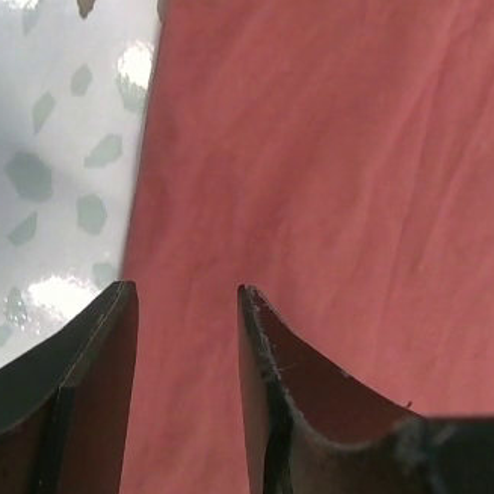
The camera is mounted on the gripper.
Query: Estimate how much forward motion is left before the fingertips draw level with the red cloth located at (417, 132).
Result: 0.110 m
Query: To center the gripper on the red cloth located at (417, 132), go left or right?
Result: right
